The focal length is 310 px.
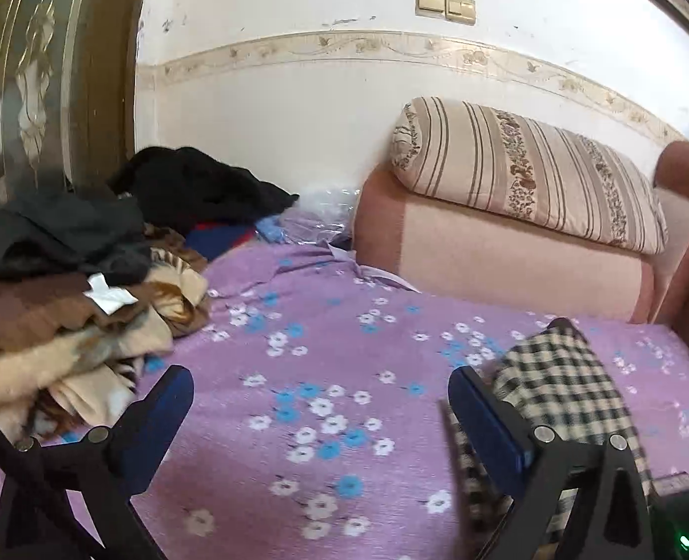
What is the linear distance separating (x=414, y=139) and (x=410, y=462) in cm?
52.8

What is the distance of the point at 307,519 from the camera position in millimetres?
187

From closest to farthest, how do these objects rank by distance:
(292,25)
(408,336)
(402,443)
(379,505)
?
(379,505) → (402,443) → (408,336) → (292,25)

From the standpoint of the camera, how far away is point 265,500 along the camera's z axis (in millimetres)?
196

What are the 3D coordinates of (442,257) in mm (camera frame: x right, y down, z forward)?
(191, -42, 570)

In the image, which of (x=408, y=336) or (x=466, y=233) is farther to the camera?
(x=466, y=233)

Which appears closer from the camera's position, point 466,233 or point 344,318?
point 344,318

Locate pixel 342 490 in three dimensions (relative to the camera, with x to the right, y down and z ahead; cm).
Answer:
(0.1, 17.9, 21.6)

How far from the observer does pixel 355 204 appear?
2.384 feet

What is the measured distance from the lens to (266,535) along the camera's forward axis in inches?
6.58

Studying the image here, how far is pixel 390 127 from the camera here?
0.756 m

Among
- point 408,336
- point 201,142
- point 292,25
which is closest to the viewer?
point 408,336

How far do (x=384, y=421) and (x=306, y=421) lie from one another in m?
0.079

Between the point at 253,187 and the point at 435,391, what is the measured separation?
0.596 m

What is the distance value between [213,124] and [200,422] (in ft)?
3.073

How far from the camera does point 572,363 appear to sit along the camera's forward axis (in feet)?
0.924

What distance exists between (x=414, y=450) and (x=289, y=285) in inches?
12.82

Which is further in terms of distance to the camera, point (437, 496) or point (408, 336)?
point (408, 336)

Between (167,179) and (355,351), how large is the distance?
51.9cm

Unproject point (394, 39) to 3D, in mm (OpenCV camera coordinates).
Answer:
(154, -660, 643)

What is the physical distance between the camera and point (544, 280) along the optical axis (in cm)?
53.3

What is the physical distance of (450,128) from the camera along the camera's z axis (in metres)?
0.547

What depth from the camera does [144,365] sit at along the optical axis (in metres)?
0.302
